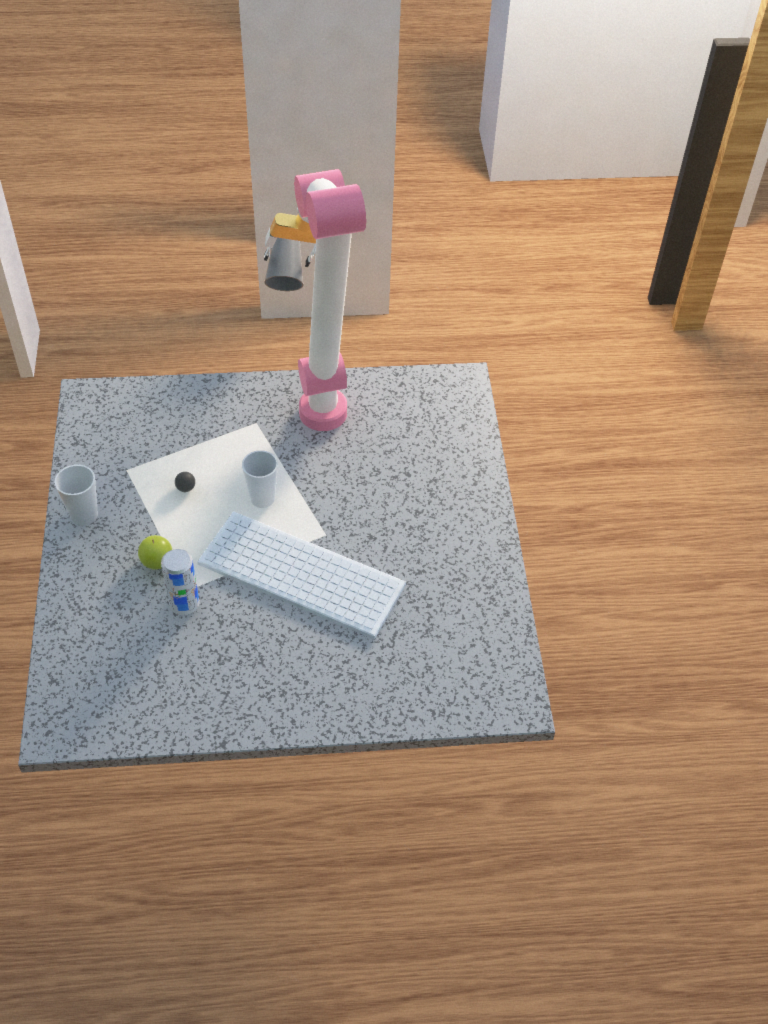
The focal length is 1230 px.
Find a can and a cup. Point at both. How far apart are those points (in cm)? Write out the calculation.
Can: pixel (180, 582), depth ≈ 209.9 cm
Cup: pixel (285, 266), depth ≈ 250.7 cm
Difference in the image plane ≈ 63.6 cm
Depth difference = 250.7 - 209.9 = 40.8 cm
Straight-line distance = √(difference in the image plane² + depth difference²) = √(63.6² + 40.8²) = 75.6 cm
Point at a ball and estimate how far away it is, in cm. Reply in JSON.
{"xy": [185, 481], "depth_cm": 232.6}
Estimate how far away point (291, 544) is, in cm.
226.4
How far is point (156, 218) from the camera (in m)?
4.115
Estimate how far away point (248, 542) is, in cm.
226.5
